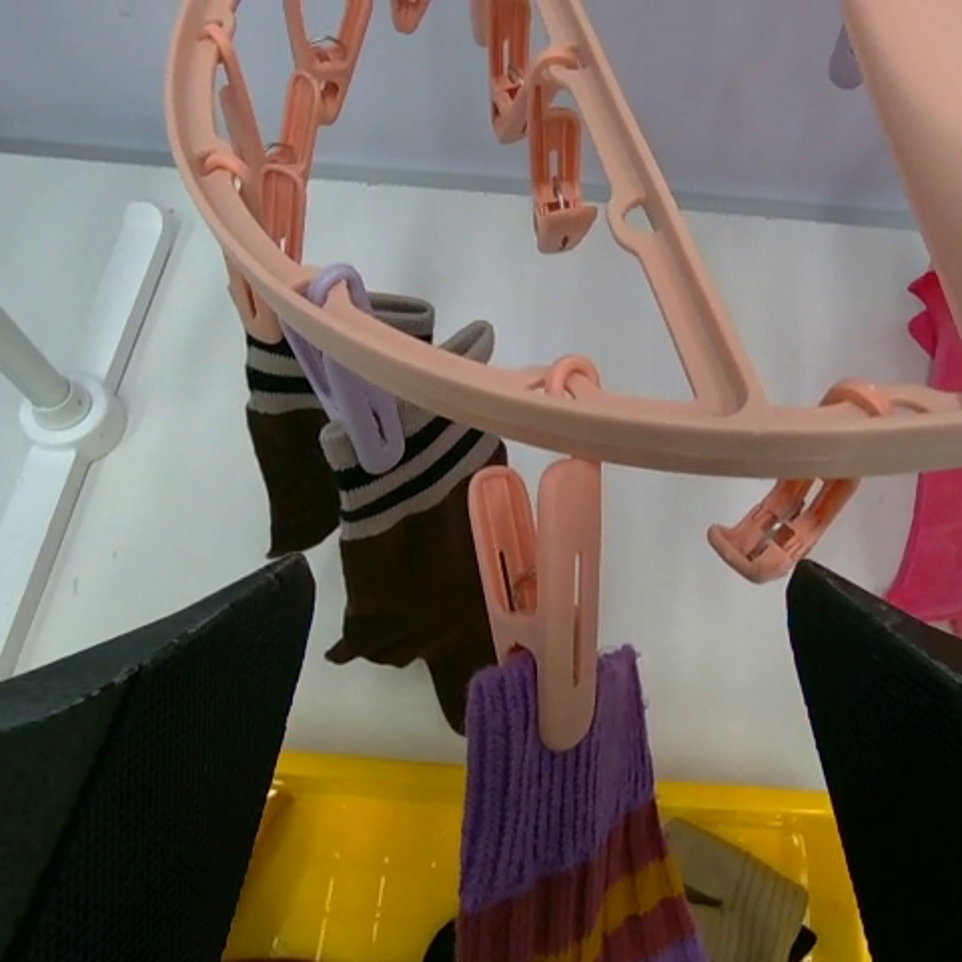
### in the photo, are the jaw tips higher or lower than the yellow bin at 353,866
higher

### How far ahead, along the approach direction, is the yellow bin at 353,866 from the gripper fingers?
roughly 2.5 centimeters

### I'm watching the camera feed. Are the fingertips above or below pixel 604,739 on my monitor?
above

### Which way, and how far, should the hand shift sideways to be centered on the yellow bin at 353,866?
left 10.6 centimeters

